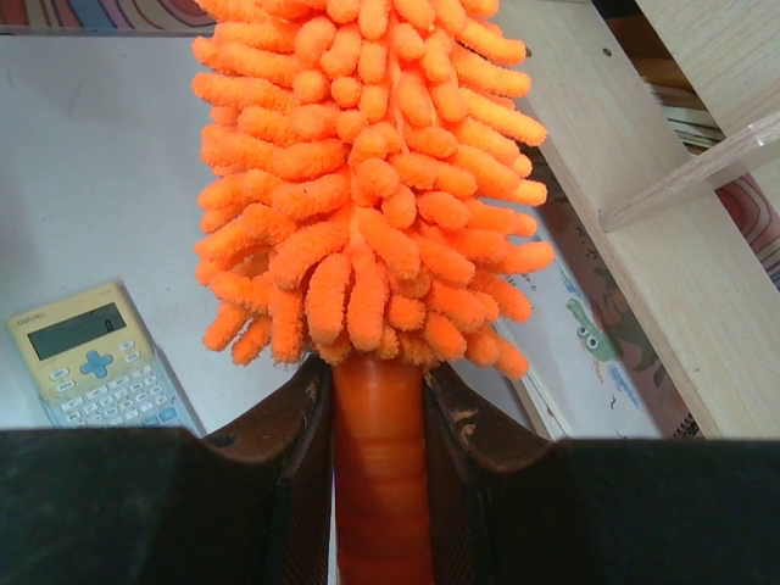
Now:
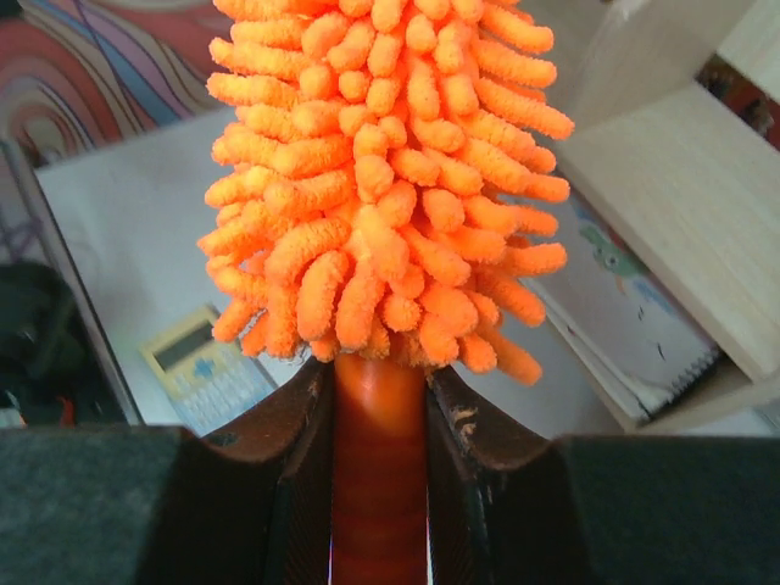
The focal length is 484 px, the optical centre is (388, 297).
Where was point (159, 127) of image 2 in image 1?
[82, 27]
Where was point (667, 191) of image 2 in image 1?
[699, 303]
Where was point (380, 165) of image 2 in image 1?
moved
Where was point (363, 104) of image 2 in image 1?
moved
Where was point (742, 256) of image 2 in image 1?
[758, 391]
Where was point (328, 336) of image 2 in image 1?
moved
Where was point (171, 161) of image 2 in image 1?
[98, 82]
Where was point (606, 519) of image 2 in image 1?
on the gripper
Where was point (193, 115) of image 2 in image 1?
[133, 28]
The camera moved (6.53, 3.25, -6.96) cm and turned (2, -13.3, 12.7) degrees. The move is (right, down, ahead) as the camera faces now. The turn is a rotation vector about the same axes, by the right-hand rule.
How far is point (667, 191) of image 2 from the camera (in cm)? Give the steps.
In image 1: (699, 303)
Lens distortion: small
With the camera's turn undone = (699, 303) rotated by (-2, 13.3, -12.7) degrees = (882, 226)
Shift in x = 882 − 667 = 215 px
Pixels from centre = 882 − 388 = 494 px
Depth = (focal length × move right − pixels from centre × move ahead) ÷ shift = (484 × 6.53 − 494 × (-6.96)) ÷ 215 = (3160.52 − (-3438.24)) ÷ 215 = 6598.76 ÷ 215 = 30.7 cm
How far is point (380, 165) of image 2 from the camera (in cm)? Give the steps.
In image 1: it moved, so can't triangulate
Estimated depth ≈ 10.1 cm
